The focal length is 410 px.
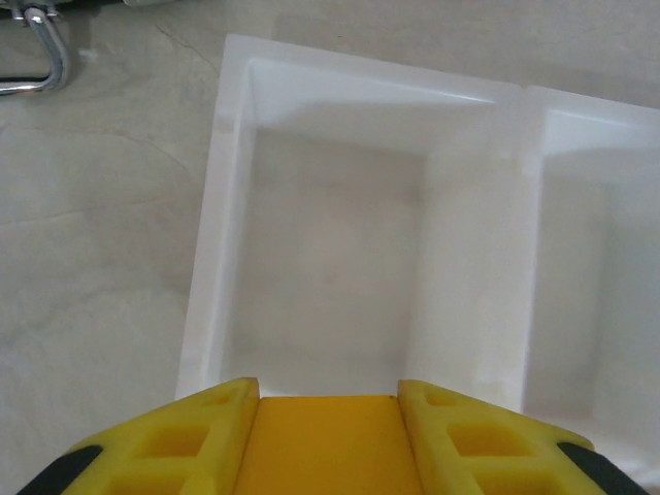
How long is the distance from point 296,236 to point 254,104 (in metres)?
0.076

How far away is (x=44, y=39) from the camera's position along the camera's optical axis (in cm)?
19.6

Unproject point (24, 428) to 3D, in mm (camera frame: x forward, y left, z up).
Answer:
(207, 155, -93)

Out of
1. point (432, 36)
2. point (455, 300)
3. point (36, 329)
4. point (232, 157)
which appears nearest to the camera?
point (232, 157)

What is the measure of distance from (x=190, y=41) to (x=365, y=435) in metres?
0.227

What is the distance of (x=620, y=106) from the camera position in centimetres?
16.8

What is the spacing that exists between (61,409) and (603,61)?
381mm

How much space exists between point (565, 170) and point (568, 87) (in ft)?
0.200

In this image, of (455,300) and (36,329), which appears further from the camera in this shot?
(36,329)

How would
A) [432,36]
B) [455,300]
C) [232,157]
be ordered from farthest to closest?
[432,36], [455,300], [232,157]

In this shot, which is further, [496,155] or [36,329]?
[36,329]

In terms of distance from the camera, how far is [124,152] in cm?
21.8

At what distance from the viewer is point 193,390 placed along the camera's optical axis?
0.474ft

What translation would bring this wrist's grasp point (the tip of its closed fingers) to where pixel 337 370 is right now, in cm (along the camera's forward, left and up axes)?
(13.5, -0.7, -3.3)

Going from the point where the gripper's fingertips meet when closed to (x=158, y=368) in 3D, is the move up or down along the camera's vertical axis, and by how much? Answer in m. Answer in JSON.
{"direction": "down", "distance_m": 0.029}

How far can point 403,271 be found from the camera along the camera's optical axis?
0.233 metres

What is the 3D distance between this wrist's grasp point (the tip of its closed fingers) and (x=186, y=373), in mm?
73

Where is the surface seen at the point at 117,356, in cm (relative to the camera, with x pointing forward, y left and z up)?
(21.4, 11.0, -5.7)

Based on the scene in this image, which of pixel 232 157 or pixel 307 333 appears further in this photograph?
pixel 307 333

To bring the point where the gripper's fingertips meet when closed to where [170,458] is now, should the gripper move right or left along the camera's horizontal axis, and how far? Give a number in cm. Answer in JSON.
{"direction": "left", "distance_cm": 2.4}

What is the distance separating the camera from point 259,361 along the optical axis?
22.1 centimetres

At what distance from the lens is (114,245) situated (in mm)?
216

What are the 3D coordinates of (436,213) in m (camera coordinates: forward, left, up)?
(0.219, -0.061, 0.019)

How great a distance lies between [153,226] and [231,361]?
0.085m

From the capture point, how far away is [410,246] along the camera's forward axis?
0.234m

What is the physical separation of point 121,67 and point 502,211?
21.0 cm

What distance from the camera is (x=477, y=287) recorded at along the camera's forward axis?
0.165 metres
